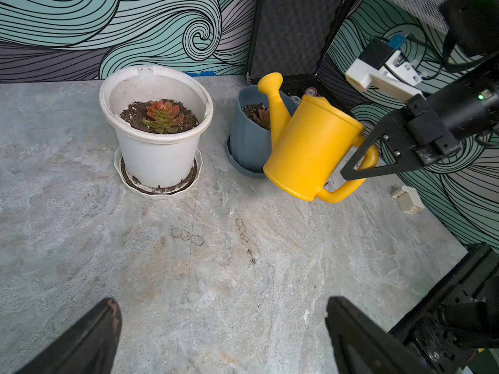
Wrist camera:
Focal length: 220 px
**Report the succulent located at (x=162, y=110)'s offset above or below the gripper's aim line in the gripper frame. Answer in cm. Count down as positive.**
-3.1

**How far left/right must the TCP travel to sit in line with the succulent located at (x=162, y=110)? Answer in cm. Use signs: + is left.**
+10.0

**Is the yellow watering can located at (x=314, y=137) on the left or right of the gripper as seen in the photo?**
right

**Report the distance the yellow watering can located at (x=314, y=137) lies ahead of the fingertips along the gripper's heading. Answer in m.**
0.223

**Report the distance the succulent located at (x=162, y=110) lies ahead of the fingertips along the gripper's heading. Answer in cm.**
30.5

